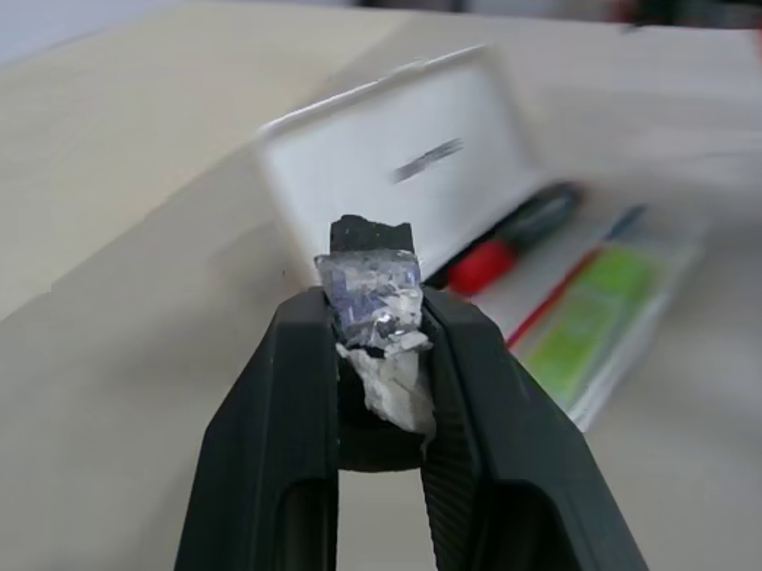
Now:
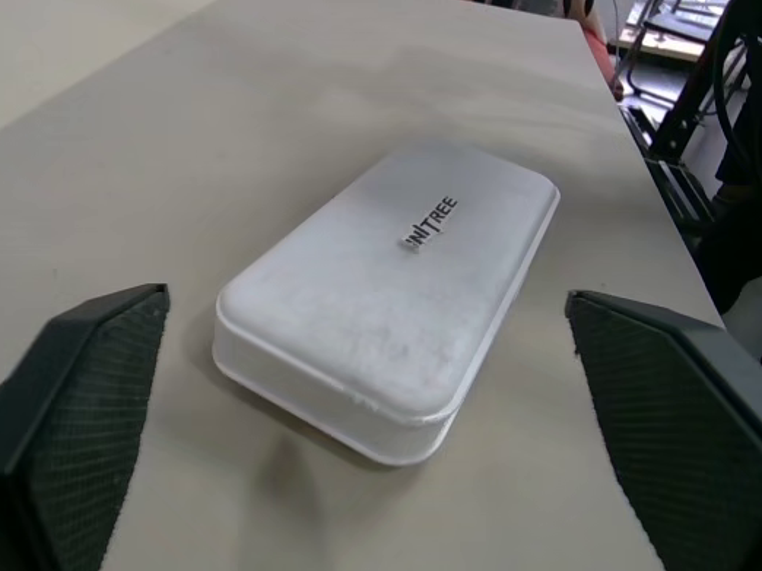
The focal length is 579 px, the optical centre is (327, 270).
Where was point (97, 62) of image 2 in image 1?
[264, 117]
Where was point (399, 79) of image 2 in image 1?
[538, 108]
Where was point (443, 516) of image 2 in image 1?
hidden
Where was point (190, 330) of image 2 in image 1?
hidden
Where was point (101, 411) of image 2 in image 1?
on the gripper
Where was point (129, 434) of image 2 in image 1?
on the gripper
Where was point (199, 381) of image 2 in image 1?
hidden
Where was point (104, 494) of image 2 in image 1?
on the gripper
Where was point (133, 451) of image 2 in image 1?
on the gripper
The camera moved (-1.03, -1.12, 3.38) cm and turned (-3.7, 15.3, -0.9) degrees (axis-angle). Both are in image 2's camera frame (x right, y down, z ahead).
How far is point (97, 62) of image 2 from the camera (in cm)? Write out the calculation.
Same point in image 1: (264, 117)
Lens distortion: small
Without the rotation = (264, 117) rotated by (3.7, -15.3, 0.9) degrees = (99, 62)
Shift in x = 99 - 97 = 2 px, too small to triangulate
Estimated depth ~ 42.7 cm
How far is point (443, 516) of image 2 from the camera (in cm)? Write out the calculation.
Same point in image 1: hidden, so can't triangulate
Estimated depth ~ 16.6 cm
